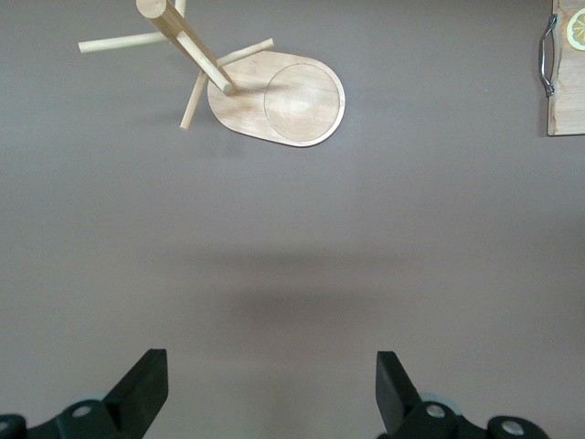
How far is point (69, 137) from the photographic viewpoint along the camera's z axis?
586 mm

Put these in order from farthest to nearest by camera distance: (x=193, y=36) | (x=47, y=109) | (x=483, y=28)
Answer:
(x=47, y=109), (x=483, y=28), (x=193, y=36)

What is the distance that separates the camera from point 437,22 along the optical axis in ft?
1.79

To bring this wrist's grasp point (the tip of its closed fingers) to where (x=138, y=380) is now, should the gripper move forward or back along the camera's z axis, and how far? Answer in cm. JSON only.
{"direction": "back", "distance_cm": 4.1}

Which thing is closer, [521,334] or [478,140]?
[478,140]

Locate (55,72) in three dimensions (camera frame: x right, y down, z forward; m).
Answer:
(-0.392, -0.246, 0.573)

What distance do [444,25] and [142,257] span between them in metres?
0.62

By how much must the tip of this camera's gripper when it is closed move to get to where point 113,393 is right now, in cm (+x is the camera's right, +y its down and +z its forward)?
(-5.0, -0.6, -4.8)

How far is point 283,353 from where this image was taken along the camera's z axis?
62.5 cm

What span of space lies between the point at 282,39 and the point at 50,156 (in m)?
0.43

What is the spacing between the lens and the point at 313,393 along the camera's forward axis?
24.96 inches

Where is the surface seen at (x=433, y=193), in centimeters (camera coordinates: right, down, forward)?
(22.7, -4.9, 58.1)

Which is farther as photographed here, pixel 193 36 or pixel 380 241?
pixel 380 241

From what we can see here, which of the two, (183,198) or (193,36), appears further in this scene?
(183,198)

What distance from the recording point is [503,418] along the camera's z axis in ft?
0.33

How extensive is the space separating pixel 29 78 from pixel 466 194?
741 millimetres

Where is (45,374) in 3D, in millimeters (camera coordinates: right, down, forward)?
(-459, 277, 644)

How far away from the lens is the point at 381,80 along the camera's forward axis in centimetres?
56.0

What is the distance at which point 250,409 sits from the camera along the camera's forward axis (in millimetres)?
642

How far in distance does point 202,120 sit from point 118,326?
0.39 metres

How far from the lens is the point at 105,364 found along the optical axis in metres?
0.64

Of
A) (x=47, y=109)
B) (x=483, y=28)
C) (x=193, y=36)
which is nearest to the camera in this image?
(x=193, y=36)

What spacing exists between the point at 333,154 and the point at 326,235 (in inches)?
5.30

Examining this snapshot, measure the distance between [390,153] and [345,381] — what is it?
15.97 inches

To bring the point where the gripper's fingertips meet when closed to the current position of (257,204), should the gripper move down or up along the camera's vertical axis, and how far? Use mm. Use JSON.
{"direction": "up", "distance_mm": 94}

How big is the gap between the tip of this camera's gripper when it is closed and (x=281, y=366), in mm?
503

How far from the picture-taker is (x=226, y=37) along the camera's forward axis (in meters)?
0.56
